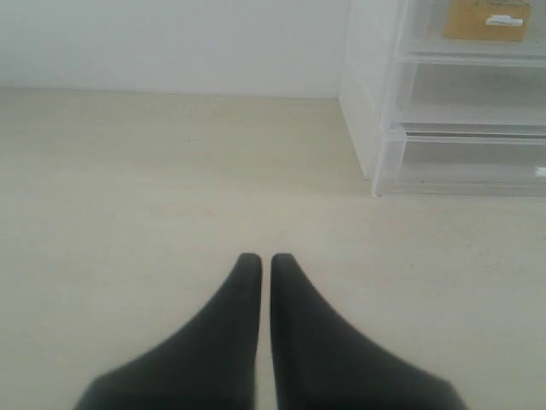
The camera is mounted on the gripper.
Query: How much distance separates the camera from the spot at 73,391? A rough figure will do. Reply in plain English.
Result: 28 cm, roughly.
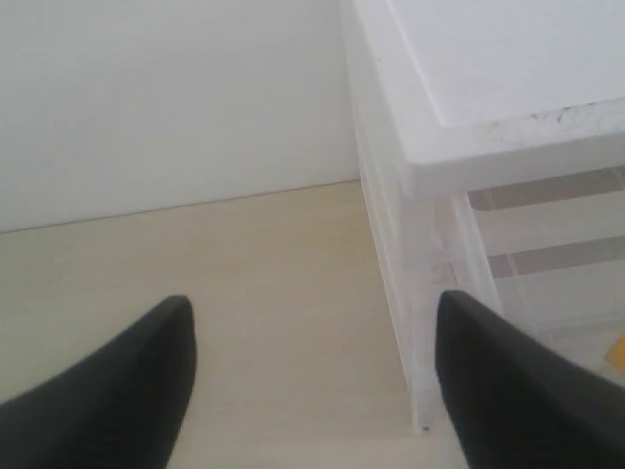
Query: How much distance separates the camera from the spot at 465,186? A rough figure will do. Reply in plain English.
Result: 21 cm, roughly.
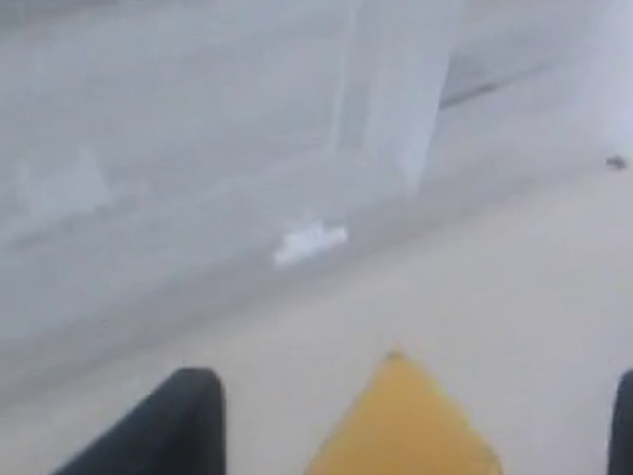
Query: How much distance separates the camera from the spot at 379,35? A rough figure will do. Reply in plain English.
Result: 34 cm, roughly.
